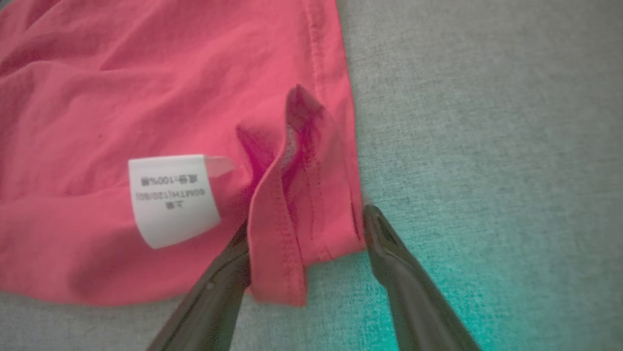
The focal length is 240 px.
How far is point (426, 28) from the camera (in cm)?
11.9
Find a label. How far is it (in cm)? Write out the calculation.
Pixel: (173, 197)
Edge pixels: (162, 157), (183, 240)
Apparent size = √((183 - 162)² + (240 - 157)²) = 86 px
Physical size ≈ 3.0 cm
Distance from the camera = focal length × physical size / apparent size = 240 × 3.0 / 86 = 8.4 cm
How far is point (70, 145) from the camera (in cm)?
12.3
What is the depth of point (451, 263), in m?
0.090
